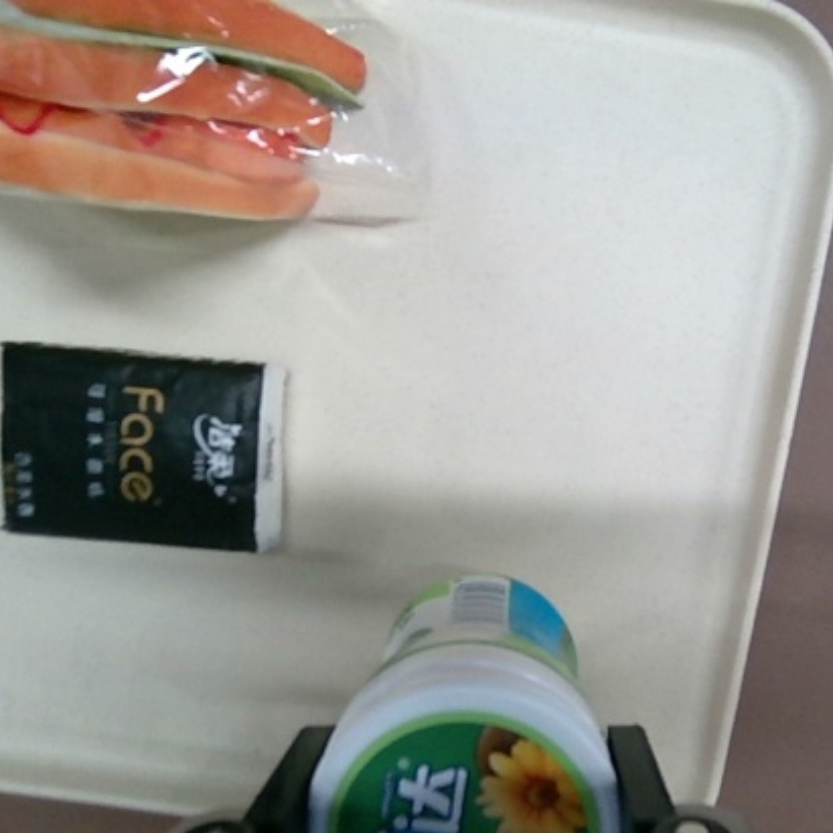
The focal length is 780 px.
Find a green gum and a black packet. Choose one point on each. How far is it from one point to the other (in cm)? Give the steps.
Green gum: pixel (467, 817), depth ~ 13.1 cm
Black packet: pixel (146, 446), depth ~ 21.2 cm
Gap in the image plane ~ 11.5 cm
Depth gap = 21.2 - 13.1 = 8.1 cm
Distance = sqrt(gap in the image plane**2 + depth gap**2) = sqrt(11.5**2 + 8.1**2) = 14.1 cm
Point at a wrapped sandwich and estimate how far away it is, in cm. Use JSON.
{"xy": [155, 102], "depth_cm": 16.5}
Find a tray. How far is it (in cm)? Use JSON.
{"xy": [684, 305], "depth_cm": 23.7}
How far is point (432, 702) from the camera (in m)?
0.130
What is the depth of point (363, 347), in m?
0.238
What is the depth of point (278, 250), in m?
0.234
